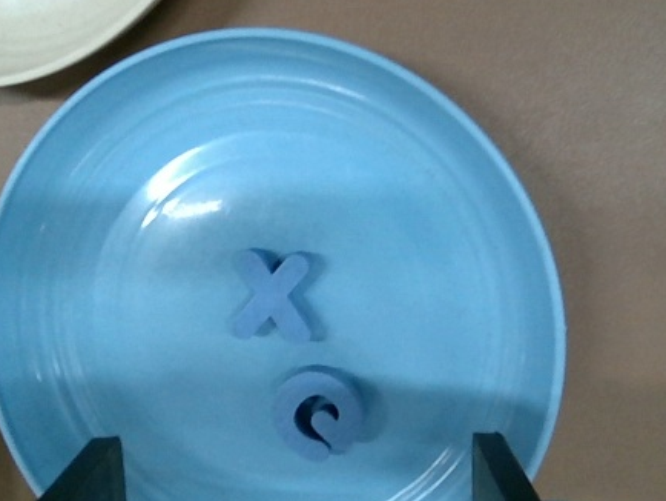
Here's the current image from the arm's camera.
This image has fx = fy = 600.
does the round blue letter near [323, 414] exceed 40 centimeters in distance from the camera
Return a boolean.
false
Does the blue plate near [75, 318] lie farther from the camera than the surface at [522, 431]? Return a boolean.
true
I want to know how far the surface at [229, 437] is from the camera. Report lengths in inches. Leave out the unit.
8.6
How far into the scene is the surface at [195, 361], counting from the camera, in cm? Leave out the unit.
21.8
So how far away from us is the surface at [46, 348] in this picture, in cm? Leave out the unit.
21.7
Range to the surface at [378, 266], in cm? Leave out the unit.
20.2
